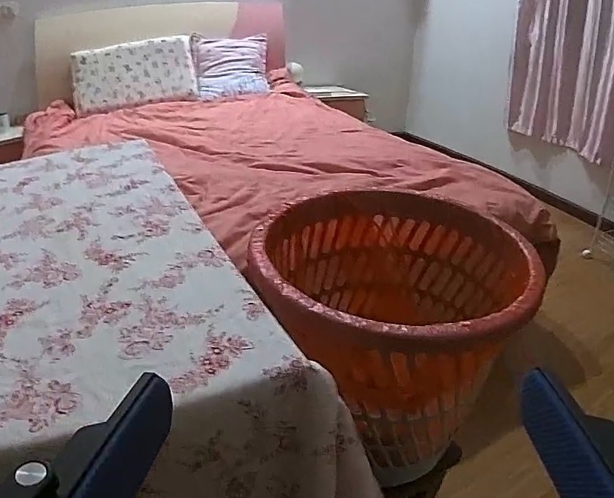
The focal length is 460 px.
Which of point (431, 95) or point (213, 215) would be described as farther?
point (431, 95)

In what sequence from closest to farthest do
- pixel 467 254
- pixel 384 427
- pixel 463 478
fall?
pixel 384 427 < pixel 467 254 < pixel 463 478

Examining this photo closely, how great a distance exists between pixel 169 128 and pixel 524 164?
2012 mm

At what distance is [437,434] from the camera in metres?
0.376

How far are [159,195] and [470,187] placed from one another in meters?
0.990

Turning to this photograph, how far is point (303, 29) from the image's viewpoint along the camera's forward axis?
8.838ft

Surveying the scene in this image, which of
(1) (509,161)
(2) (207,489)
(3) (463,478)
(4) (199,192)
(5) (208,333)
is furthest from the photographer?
(1) (509,161)

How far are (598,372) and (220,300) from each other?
133.0 centimetres

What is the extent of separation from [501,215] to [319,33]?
2.092 metres

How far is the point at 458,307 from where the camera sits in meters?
0.515

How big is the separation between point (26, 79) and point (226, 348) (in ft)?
8.153

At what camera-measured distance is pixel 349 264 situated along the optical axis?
1.784 feet

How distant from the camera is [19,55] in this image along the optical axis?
76.78 inches

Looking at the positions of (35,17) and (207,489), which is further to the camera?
(35,17)

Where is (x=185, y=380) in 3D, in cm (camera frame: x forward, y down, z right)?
(23.9, 7.1, -6.7)

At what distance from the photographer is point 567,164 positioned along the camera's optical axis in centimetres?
227.6

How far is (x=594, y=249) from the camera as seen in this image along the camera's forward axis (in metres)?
1.919

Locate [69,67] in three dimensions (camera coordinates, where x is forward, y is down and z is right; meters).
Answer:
(2.049, -0.928, -1.248)

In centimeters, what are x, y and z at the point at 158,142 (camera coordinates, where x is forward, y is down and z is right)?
(162.3, -38.9, -55.3)

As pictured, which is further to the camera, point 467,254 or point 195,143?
point 195,143

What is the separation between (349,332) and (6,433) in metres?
0.227

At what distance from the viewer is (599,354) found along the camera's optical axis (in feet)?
4.129

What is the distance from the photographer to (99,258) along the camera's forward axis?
1.202 feet
